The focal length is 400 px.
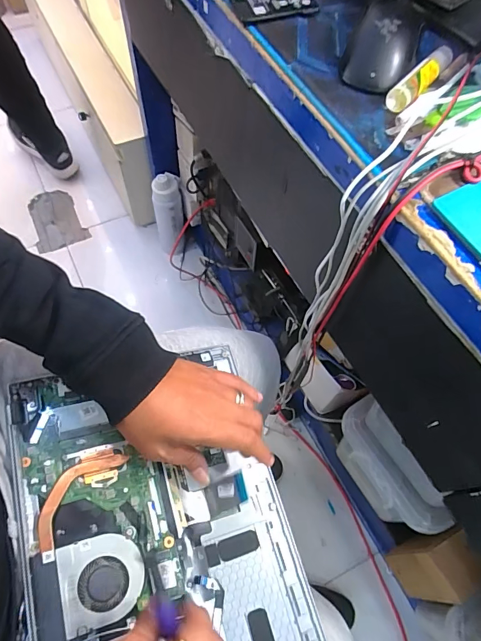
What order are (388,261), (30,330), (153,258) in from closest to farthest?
(30,330), (388,261), (153,258)

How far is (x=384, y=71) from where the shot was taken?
0.394 meters

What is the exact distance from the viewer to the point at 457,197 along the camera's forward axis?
32.9cm

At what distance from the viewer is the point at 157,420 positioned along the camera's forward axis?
1.010 ft

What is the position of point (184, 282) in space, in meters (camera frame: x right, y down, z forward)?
(-0.173, -0.113, 1.220)

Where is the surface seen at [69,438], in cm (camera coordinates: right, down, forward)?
(-16.7, 11.6, 37.5)

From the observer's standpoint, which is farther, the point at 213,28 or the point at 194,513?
the point at 213,28

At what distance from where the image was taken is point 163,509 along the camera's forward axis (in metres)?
0.364

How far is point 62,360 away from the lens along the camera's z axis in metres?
0.298

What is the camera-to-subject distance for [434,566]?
61.5 cm

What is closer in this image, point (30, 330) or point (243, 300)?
point (30, 330)

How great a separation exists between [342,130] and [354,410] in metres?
0.481

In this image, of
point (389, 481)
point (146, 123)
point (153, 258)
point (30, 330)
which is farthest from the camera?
point (153, 258)

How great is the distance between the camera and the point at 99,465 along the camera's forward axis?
0.366 m

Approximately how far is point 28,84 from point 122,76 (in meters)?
0.271

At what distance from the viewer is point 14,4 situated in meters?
1.869

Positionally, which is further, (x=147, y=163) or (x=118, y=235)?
(x=118, y=235)

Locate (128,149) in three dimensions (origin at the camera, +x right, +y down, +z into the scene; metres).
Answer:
(-0.310, -0.466, 1.128)

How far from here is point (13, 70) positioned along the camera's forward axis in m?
1.072

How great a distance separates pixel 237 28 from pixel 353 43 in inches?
5.29

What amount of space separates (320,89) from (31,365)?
15.71 inches

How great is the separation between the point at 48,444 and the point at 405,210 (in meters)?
0.382

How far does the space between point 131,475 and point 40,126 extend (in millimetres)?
1248
